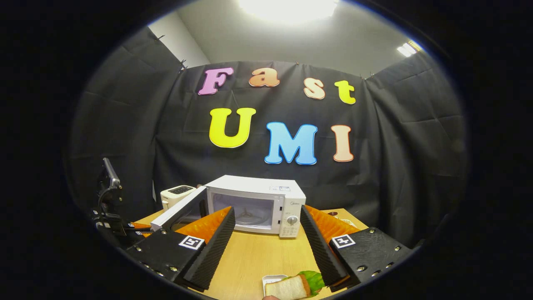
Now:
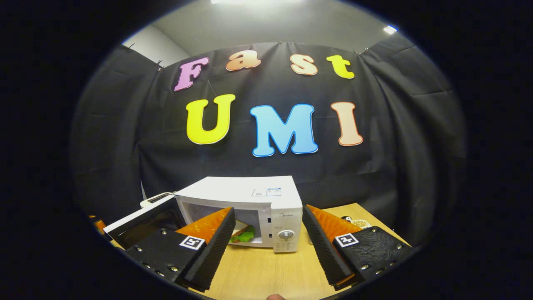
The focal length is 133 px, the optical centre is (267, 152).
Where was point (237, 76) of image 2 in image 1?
[258, 91]
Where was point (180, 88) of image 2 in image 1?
[204, 92]
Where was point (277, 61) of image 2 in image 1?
[293, 83]
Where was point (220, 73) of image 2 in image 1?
[243, 86]
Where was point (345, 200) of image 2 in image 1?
[334, 205]
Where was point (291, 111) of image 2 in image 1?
[299, 129]
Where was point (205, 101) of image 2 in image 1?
[229, 111]
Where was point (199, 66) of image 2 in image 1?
[224, 75]
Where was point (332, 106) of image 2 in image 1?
[332, 128]
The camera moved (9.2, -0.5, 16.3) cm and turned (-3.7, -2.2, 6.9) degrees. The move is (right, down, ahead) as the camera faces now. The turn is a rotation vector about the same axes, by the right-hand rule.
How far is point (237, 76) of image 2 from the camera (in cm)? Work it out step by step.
Same point in image 1: (258, 91)
Lens distortion: too large to triangulate
Depth ≈ 68.7 cm
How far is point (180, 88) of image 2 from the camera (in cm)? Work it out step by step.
Same point in image 1: (204, 92)
Lens distortion: too large to triangulate
Depth ≈ 67.9 cm
